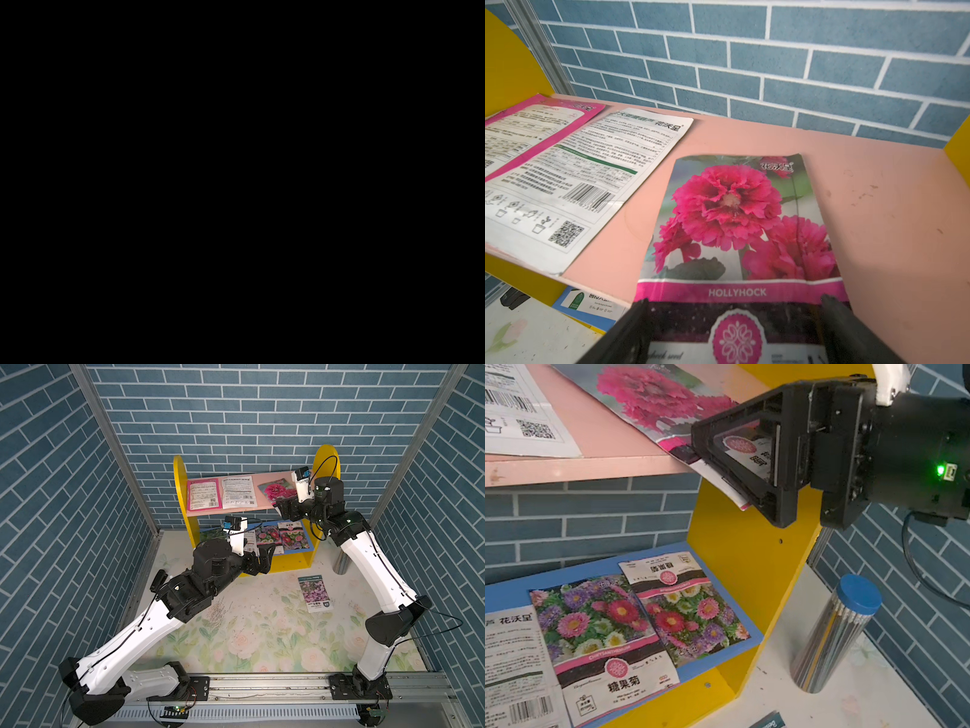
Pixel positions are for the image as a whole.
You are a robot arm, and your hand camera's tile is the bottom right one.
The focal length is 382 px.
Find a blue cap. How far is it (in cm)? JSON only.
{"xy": [859, 594], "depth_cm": 55.7}
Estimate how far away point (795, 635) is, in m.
0.744
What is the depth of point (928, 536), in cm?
73.7
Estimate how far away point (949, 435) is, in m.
0.176
